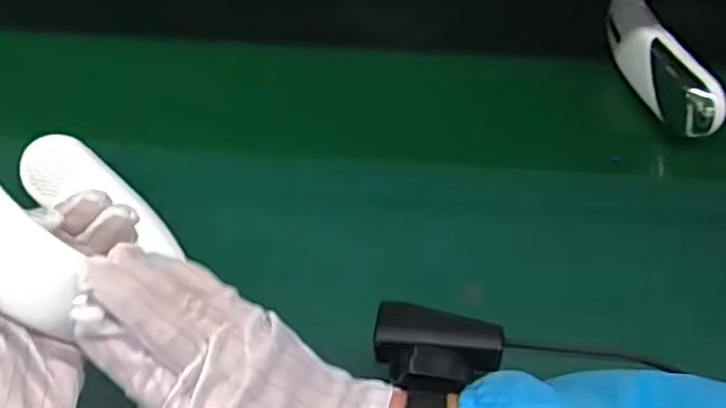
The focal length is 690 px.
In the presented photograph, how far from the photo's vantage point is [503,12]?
121.1cm

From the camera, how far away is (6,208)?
1.011 feet

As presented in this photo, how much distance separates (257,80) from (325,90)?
0.234 feet

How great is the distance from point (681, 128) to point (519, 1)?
0.734m

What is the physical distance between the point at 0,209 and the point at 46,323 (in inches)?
2.18

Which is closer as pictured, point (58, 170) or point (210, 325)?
point (210, 325)

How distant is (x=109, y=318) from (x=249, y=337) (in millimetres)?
69

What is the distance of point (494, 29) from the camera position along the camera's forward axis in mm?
1231

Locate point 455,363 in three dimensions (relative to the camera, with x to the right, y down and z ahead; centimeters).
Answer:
(4.8, 8.3, 35.6)

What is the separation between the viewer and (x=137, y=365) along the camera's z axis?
0.322 m

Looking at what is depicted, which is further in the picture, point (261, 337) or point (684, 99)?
point (684, 99)

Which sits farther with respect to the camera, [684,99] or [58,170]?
[684,99]

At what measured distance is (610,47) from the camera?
1.917 feet

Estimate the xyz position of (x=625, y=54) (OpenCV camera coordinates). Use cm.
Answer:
(21.4, -12.2, 56.2)

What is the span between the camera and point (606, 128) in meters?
0.594

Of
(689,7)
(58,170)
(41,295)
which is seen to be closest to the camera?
(41,295)

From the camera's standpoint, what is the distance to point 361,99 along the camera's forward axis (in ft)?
2.113

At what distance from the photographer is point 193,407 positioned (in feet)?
1.067

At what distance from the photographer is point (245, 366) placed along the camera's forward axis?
33.4 centimetres

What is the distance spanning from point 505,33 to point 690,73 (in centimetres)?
73.5

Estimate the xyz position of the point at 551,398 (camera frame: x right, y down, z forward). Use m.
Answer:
(0.094, 0.097, 0.342)

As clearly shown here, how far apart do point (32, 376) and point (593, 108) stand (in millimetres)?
483

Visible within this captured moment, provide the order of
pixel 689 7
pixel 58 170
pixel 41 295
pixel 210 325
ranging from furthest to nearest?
pixel 689 7 → pixel 58 170 → pixel 210 325 → pixel 41 295
